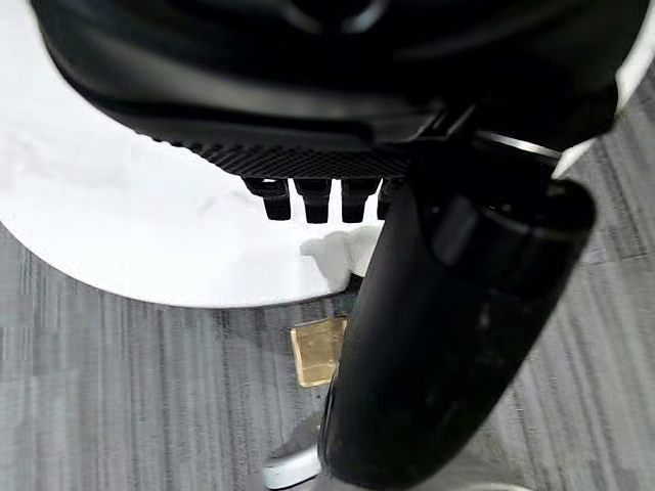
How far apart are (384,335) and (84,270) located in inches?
13.92

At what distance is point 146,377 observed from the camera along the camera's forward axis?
699 millimetres

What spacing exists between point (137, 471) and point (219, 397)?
23.8 centimetres

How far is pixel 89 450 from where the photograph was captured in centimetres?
69.0

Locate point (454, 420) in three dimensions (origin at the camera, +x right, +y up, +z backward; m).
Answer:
(0.019, -0.028, -0.054)

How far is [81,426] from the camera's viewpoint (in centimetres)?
70.2

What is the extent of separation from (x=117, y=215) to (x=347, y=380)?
337 millimetres

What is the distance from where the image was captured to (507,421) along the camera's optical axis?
0.580 m

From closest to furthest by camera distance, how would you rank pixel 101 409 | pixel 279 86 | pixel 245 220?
1. pixel 279 86
2. pixel 245 220
3. pixel 101 409

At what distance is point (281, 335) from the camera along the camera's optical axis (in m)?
0.671

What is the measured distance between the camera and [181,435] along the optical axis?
26.24 inches

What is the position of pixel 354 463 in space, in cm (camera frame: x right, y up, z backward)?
(0.2, -4.5, -6.9)

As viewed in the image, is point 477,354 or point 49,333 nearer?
point 477,354

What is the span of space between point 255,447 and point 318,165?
730 mm

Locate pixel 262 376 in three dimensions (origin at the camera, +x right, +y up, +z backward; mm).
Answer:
(-172, -252, -662)

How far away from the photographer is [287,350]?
2.176 ft

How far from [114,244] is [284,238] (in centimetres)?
17.1

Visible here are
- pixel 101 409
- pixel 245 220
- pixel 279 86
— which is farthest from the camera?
pixel 101 409

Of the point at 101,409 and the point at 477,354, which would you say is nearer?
the point at 477,354

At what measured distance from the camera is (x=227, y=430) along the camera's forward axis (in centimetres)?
65.5

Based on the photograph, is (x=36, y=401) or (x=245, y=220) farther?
(x=36, y=401)

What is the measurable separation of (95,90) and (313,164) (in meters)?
0.035

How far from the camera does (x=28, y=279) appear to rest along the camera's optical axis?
788mm
